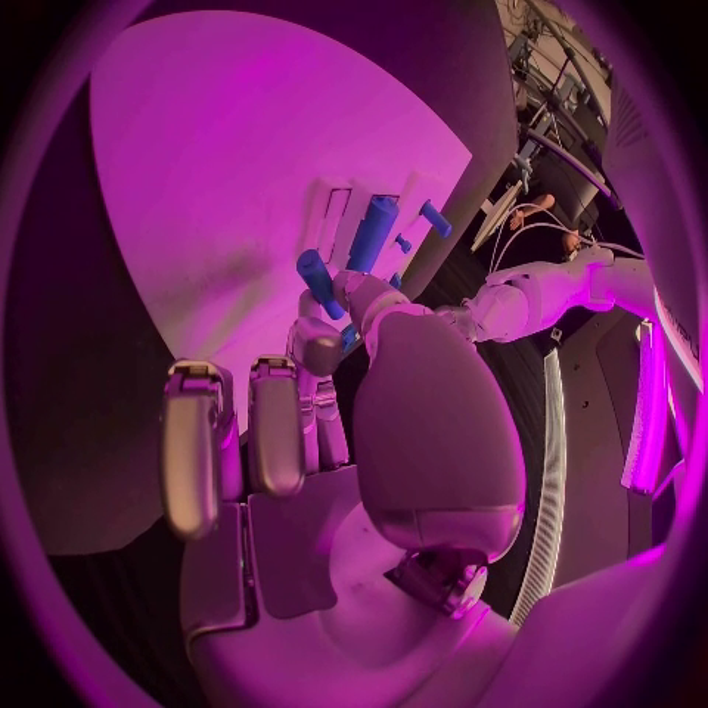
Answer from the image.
depth of the upright blue block at x=370, y=230
Answer in metres. Leave out the unit.
0.140

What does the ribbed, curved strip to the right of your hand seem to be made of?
Metal or shiny plastic

How far is the point at x=239, y=311 from where the picture was taken? Answer in metres. Leave out the unit.
0.133

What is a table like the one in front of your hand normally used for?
It is used to hold things on a flat surface while people or robots work on them.

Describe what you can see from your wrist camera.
My robotic hand is in the foreground, reaching toward a blue cylindrical piece near the edge of a pale table, where other blue pieces sit by white holders. Strong magenta light tints the view. Another robotic arm is to the right, with a person's hands and cluttered equipment visible in the background.

